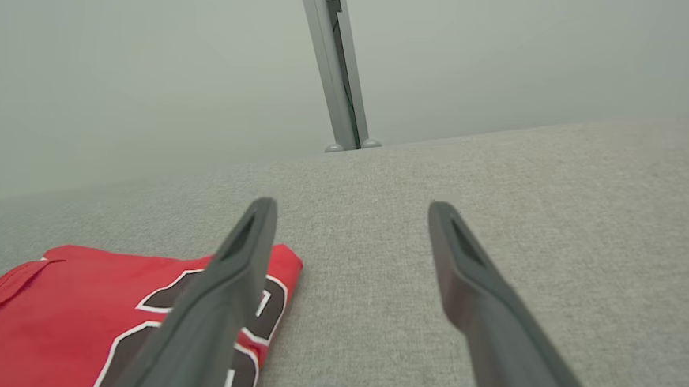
What's the straight distance from point 200,182 over to point 338,125 (cm)? No need to be exact. Just the number. -> 34
Is point 516,28 further back in the scene than point 108,262? -> Yes
In this picture, how far from the camera is point 370,73 (cm)? No need to be exact. Just the number. -> 64
Could you check which is nearer to the camera, point 200,182 or point 273,309? -> point 273,309
